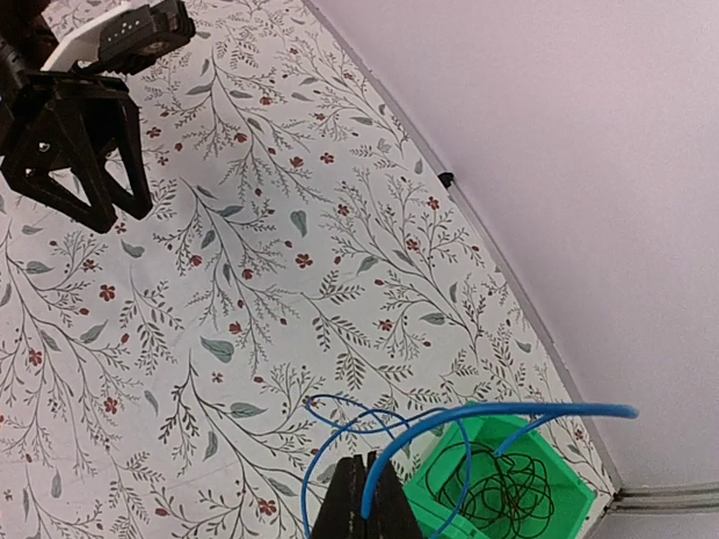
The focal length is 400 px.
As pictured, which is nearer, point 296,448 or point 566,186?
point 296,448

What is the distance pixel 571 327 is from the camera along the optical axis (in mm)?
473

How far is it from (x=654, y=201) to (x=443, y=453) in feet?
1.087

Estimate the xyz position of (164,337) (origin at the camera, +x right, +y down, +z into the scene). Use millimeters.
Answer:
(-177, 62, 324)

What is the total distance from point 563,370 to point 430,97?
0.428 metres

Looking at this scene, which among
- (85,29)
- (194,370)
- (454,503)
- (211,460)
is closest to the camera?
(85,29)

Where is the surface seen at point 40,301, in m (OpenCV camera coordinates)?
(-0.302, 0.031, 0.289)

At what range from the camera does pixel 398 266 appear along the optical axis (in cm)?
44.2

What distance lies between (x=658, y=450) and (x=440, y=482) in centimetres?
35.1

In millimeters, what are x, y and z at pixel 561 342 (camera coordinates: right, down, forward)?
(279, 101, 492)

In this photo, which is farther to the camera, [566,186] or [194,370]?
[566,186]

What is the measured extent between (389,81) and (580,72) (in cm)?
31.3

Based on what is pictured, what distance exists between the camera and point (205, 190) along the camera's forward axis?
0.395 metres

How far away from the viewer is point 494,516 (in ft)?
1.151

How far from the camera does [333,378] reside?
36.7 centimetres

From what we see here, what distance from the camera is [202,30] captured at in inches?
19.28

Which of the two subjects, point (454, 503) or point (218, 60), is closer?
point (454, 503)

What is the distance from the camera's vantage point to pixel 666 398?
372 mm

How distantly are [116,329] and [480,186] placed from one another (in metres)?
0.469

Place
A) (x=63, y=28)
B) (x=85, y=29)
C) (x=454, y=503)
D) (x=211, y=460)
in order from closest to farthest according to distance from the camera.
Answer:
(x=85, y=29)
(x=211, y=460)
(x=454, y=503)
(x=63, y=28)

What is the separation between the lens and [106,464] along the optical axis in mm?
262

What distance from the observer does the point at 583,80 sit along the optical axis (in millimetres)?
338

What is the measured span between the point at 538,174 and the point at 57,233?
540mm
